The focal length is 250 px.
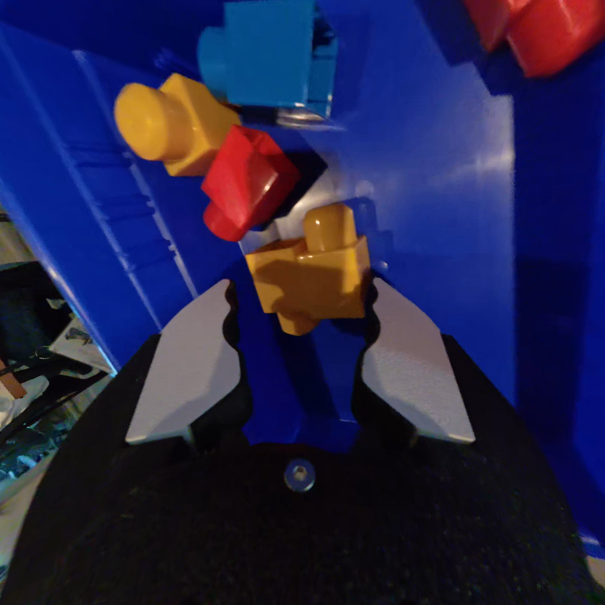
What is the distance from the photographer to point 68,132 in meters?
0.106

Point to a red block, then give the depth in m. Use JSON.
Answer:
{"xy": [245, 183], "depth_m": 0.125}

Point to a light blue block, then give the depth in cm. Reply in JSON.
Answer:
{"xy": [265, 55], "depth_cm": 10.0}

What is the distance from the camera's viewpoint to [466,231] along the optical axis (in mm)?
128

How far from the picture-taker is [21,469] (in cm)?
287.3

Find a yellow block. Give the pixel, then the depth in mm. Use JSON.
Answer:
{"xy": [314, 278], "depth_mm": 132}

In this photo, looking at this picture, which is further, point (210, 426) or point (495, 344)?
point (495, 344)

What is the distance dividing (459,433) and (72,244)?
5.91 inches

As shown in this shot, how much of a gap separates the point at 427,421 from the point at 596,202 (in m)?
0.122

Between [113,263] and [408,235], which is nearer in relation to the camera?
[113,263]

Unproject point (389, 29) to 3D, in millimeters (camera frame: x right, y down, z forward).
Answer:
(37, -115, 107)

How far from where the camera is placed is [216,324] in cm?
9.5

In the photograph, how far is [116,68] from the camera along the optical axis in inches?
4.76

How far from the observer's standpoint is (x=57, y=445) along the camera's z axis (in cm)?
318.5

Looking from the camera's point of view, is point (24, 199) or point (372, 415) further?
point (24, 199)

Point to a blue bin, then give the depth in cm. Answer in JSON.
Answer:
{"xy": [425, 196], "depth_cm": 12.8}

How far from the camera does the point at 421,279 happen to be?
146 millimetres

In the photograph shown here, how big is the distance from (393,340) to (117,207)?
135mm

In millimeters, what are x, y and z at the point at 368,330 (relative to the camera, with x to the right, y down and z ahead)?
(27, 11, 104)

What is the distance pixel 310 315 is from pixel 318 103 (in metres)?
0.107

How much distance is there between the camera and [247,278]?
0.185m
